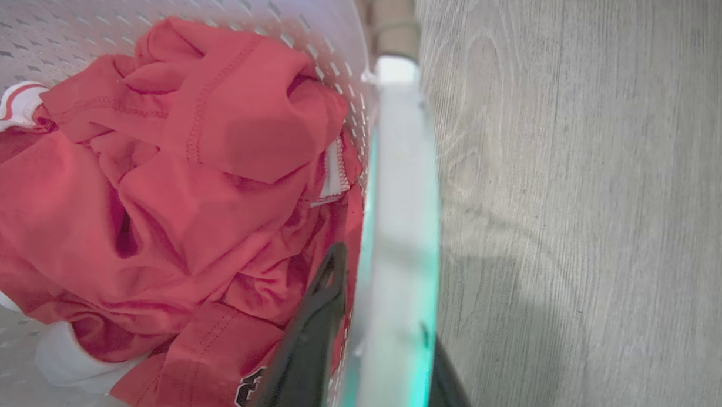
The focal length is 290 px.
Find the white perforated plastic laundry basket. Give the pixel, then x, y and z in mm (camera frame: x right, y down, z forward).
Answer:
[159, 7], at (-97, -94, 132)

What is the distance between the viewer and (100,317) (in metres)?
0.163

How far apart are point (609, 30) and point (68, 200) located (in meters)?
0.429

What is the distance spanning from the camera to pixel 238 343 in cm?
15.5

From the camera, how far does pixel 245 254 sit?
15.5 cm

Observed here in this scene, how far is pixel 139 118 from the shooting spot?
0.453 feet

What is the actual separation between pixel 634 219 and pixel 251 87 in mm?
320

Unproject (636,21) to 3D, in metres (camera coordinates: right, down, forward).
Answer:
(0.257, -0.170, 0.258)

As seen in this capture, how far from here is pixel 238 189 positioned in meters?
0.138

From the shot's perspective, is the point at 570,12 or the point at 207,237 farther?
the point at 570,12

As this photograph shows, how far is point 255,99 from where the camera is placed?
0.115 m

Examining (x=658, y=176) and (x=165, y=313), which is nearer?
(x=165, y=313)

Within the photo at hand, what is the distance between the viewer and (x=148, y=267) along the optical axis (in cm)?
15.1

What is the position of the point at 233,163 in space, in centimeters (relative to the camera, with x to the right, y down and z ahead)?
(-5.6, -1.8, 12.6)

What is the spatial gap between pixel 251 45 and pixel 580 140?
11.00 inches

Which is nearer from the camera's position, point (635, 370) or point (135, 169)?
point (135, 169)

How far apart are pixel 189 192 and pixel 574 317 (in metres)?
0.310

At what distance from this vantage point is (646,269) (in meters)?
0.246
